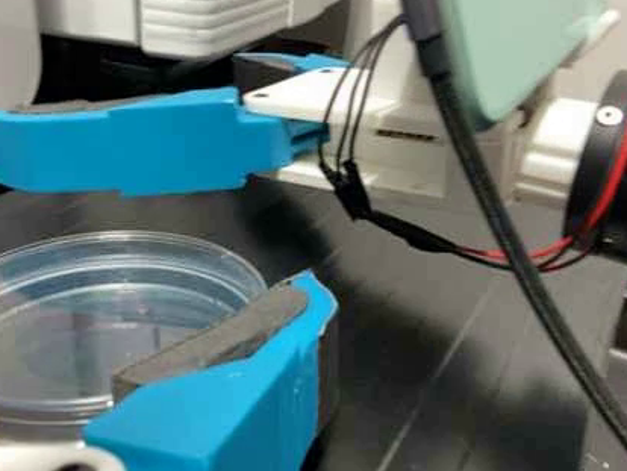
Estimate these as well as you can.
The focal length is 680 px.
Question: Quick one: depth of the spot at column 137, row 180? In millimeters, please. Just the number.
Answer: 238

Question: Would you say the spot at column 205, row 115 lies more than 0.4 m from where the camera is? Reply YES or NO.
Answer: NO

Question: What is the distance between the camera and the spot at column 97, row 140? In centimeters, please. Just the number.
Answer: 23.4

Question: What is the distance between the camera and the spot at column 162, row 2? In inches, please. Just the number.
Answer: 14.2

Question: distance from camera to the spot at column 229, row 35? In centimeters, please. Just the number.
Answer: 38.9

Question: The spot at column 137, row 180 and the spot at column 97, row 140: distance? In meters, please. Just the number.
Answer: 0.019

